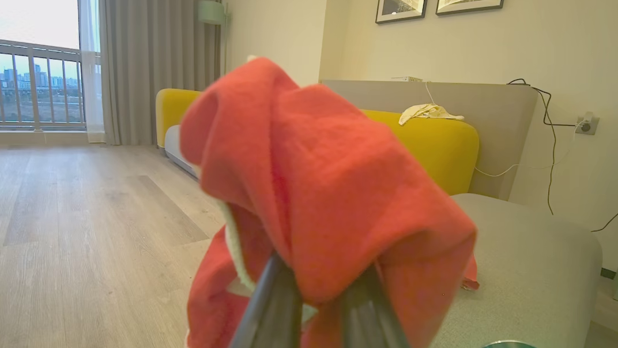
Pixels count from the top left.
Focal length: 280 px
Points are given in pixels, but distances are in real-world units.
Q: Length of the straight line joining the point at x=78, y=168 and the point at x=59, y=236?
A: It comes to 1.20 meters.
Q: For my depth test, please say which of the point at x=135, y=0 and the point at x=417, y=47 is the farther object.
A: It's the point at x=135, y=0.
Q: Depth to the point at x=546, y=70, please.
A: Looks like 1.38 meters.
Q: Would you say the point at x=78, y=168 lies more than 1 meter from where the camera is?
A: Yes
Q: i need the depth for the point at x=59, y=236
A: Estimated at 1.25 meters.
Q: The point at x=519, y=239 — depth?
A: That's 0.74 meters.
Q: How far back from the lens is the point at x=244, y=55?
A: Somewhere near 3.16 meters.
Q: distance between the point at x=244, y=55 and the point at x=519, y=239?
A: Around 3.12 meters, point to point.
